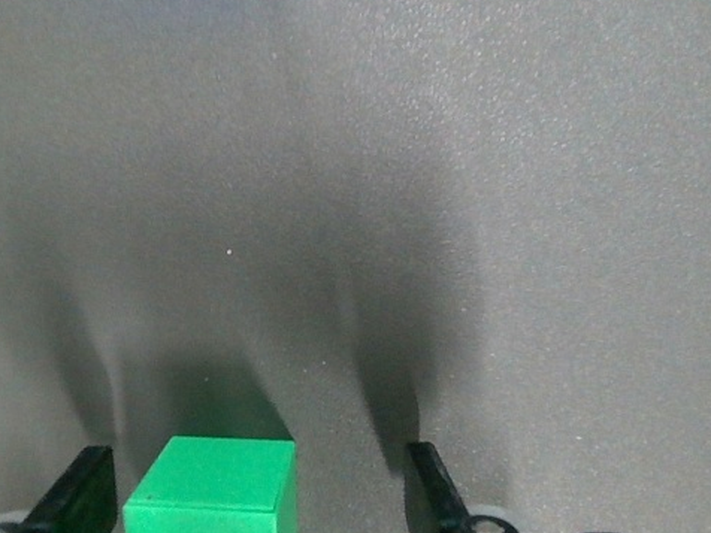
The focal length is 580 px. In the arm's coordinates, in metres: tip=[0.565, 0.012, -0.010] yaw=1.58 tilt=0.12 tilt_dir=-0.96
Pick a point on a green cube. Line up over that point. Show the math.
Green cube: at (211, 511)
Where the gripper would land: (261, 489)
Offset right in the picture ≈ -0.004 m
Offset up in the picture ≈ 0.016 m, ignoring height (the point only appears below the landing spot because of the viewpoint)
Picture right, in the arm's axes = (cos(yaw), sin(yaw)) = (cos(1.58), sin(1.58)) = (-0.009, 1.000)
Picture up, in the arm's axes = (-sin(yaw), cos(yaw)) = (-1.000, -0.009)
Move = offset right × picture right + offset up × picture up = -0.004 × (-0.009, 1.000) + 0.016 × (-1.000, -0.009) = (-0.016, -0.004) m
Target = tip + move = (0.565, 0.012) + (-0.016, -0.004) = (0.549, 0.008) m
Distance to move = √((-0.016)² + (-0.004)²) = 0.016 m
Lined up before moving (within 0.02 m)? 0.016 < 0.02, so yes
